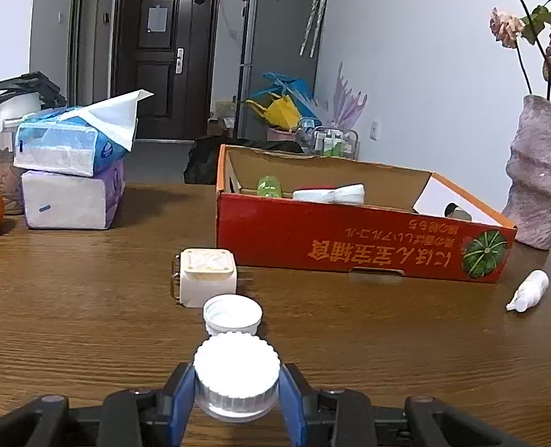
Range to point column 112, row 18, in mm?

3888 mm

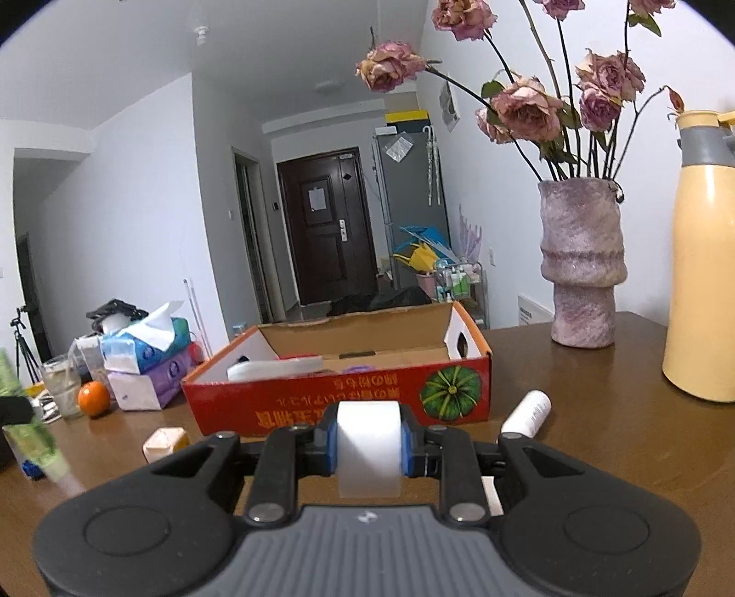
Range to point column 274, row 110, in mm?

3526 mm

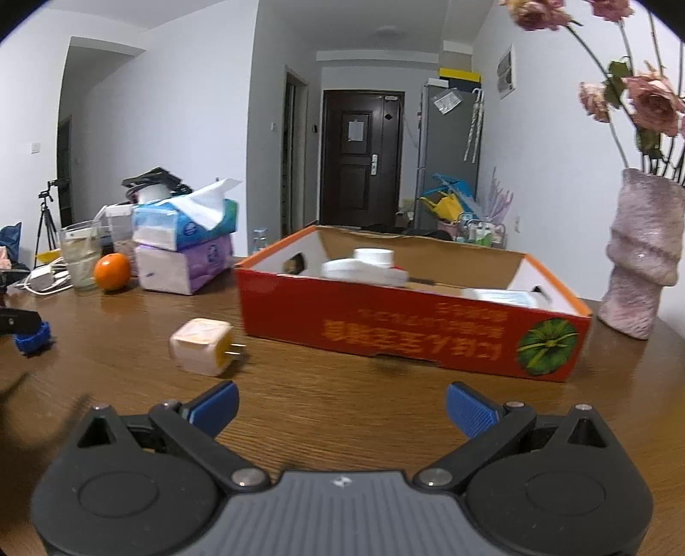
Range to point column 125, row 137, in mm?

2370 mm

